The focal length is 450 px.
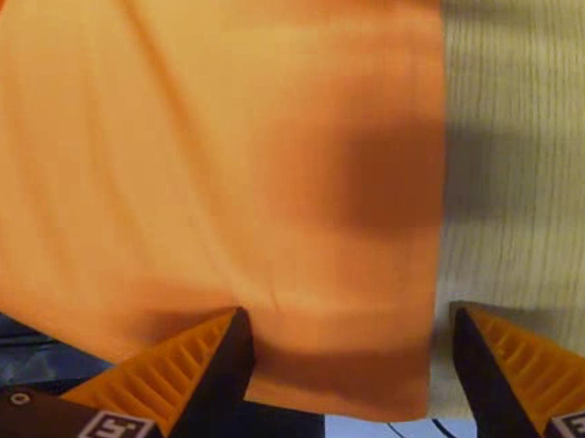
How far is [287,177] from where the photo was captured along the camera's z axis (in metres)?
0.147

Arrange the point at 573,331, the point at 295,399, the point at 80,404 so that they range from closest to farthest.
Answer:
the point at 80,404 → the point at 573,331 → the point at 295,399

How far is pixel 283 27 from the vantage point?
6.00 inches

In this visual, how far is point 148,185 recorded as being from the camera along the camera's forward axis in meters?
0.155

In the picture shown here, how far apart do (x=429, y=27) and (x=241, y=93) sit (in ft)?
0.257

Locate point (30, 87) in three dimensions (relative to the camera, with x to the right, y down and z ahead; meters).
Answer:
(-0.123, -0.061, 0.164)

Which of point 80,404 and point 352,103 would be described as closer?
point 80,404

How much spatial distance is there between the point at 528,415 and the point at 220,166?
0.421ft

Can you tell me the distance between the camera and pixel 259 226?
0.484 feet

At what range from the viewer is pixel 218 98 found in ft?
0.500

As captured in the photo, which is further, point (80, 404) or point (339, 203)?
point (339, 203)

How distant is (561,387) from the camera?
0.292ft

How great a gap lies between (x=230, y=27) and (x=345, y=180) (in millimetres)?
84

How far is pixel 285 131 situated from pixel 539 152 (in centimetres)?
9.3

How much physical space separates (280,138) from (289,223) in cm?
3.4

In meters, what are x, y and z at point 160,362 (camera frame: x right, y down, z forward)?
(-0.039, 0.049, 0.118)

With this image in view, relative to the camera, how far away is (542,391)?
0.292 ft

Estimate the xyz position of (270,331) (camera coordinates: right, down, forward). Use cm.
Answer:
(-0.8, 4.5, 14.8)

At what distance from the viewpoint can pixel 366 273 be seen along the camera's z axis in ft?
0.463

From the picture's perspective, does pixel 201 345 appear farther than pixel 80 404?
Yes

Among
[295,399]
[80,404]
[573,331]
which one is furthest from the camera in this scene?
[295,399]

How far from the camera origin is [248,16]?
155mm

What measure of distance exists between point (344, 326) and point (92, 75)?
0.488 ft
